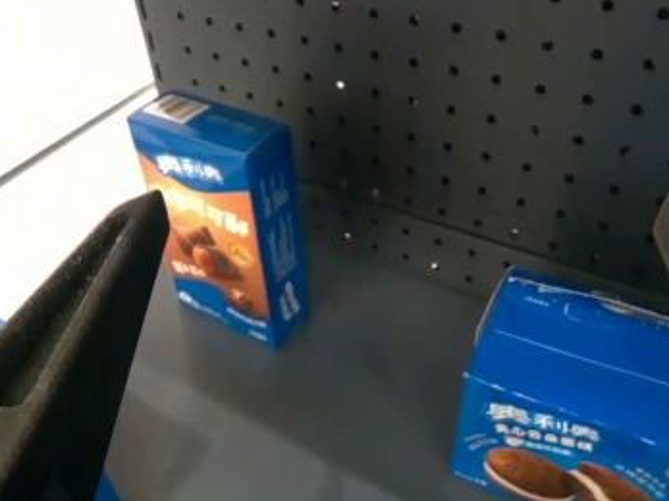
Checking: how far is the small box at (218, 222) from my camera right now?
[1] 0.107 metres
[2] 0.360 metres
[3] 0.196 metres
2
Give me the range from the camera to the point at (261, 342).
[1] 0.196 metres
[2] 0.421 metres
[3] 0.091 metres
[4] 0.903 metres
2
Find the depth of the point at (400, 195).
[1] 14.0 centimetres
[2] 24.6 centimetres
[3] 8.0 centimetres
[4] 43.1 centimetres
4
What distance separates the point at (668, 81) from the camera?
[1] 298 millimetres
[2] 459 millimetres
1
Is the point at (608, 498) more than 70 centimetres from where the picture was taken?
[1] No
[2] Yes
1
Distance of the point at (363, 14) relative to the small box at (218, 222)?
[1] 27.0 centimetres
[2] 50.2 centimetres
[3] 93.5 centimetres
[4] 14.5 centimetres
4
